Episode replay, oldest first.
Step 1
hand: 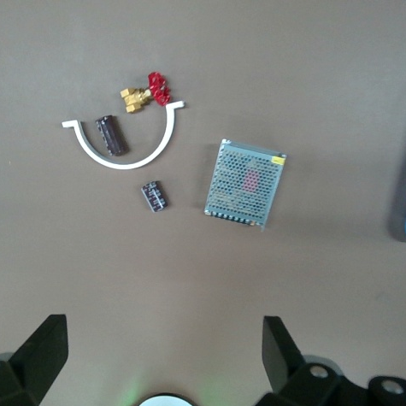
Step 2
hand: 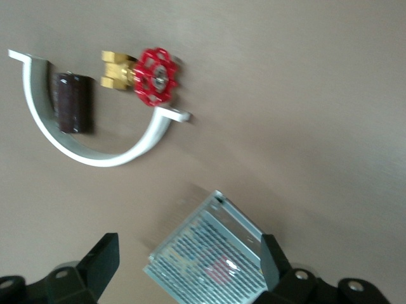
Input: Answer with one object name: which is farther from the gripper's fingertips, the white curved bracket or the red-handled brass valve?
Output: the white curved bracket
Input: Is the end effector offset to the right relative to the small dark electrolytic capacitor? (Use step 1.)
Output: yes
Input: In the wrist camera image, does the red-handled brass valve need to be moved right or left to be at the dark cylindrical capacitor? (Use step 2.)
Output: left
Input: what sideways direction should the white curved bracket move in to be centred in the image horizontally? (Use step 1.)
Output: right
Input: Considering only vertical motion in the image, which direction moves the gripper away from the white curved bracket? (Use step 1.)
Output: down
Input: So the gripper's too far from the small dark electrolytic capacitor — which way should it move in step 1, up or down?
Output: up
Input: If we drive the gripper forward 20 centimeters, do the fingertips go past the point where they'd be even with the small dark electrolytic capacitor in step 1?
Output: no
